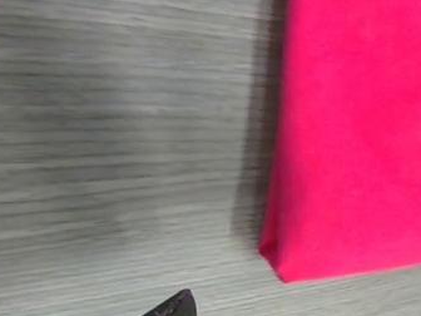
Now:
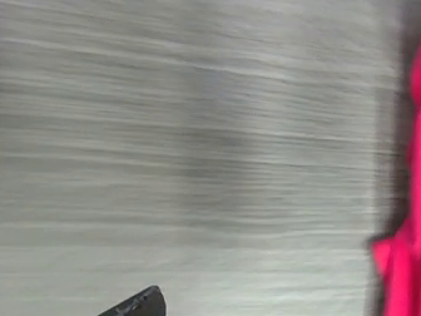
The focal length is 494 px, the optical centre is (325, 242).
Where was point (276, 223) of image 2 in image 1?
out of view
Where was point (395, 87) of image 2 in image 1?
out of view
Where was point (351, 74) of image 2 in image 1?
out of view
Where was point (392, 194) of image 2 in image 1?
out of view
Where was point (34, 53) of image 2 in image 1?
out of view
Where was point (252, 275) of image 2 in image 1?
out of view
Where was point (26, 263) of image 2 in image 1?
out of view
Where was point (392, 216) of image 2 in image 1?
out of view
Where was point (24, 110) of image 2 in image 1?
out of view
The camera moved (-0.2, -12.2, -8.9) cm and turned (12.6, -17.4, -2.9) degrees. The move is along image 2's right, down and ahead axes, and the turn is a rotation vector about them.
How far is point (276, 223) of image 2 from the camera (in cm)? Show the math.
In image 1: out of view, so can't triangulate
Depth by eye ≈ 21.8 cm
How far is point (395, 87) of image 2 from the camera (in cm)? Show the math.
In image 1: out of view, so can't triangulate
Depth by eye ≈ 21.8 cm
